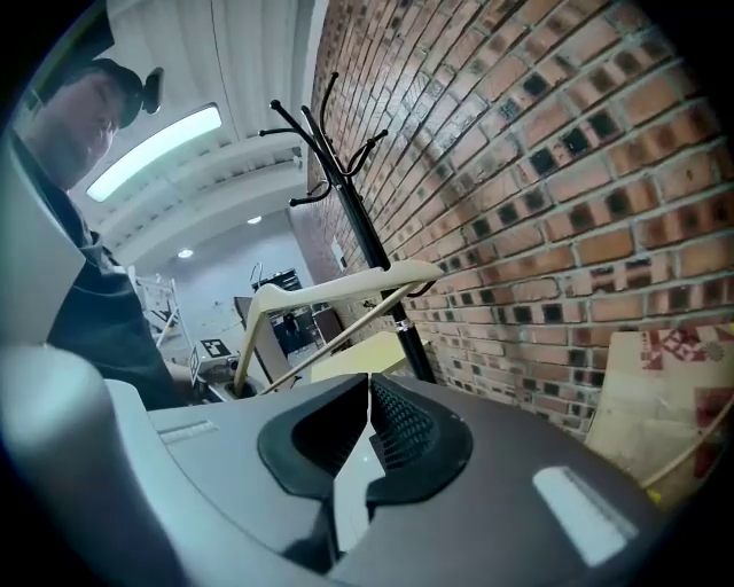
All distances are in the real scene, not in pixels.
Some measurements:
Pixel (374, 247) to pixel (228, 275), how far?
about 4.6 m
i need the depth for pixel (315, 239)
about 2.4 m
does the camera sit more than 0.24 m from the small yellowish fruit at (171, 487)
not in this picture
